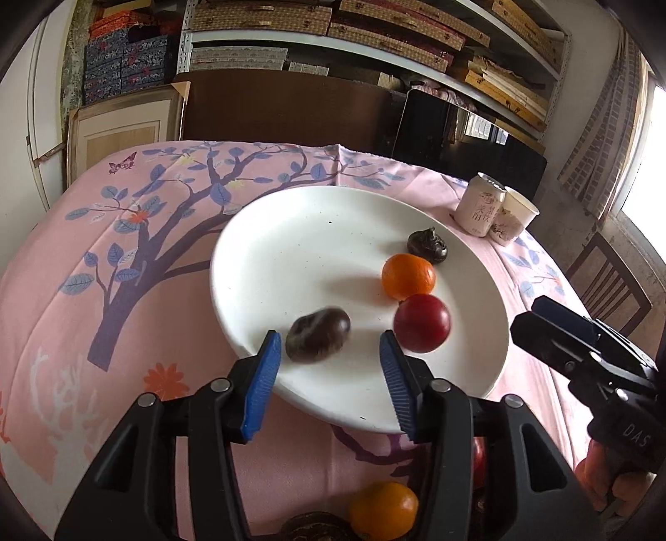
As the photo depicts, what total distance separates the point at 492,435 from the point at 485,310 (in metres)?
0.178

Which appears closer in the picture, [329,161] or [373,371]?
[373,371]

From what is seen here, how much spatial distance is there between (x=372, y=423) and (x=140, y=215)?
30.3cm

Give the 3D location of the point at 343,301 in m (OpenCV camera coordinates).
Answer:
(0.011, 0.022, 0.205)

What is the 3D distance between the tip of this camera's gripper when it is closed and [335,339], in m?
0.015

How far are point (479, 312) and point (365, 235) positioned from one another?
14.4 cm

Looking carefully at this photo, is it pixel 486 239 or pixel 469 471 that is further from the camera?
pixel 486 239

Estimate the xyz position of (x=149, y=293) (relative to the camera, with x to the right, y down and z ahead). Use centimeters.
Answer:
(-14.6, 1.6, 17.0)

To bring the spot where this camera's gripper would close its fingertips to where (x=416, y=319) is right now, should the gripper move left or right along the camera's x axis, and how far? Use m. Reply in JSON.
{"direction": "right", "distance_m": 0.057}

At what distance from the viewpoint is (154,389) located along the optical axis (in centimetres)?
12.2

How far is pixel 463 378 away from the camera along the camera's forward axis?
16.2 centimetres

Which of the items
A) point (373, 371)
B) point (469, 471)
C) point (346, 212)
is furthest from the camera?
point (346, 212)

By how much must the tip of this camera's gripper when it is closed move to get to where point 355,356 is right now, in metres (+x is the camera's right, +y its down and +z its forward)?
(0.018, 0.022, 0.040)

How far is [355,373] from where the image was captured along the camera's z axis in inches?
6.25

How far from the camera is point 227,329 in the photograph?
0.130m

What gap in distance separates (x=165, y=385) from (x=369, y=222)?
0.839ft

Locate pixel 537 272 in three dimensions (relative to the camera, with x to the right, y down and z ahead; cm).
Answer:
(34.1, -0.3, 31.9)

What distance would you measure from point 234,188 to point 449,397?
32.0 cm

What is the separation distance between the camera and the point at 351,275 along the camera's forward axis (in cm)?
22.9

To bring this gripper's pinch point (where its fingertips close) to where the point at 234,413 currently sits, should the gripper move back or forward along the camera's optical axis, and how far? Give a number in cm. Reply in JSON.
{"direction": "back", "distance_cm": 6.4}

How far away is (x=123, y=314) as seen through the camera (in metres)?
0.149

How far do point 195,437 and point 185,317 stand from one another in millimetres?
134

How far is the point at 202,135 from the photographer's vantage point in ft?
2.722

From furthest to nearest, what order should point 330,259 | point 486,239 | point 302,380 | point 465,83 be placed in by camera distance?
point 465,83
point 486,239
point 330,259
point 302,380

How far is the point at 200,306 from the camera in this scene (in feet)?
0.570

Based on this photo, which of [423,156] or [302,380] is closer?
[302,380]

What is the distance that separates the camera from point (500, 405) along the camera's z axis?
0.203ft
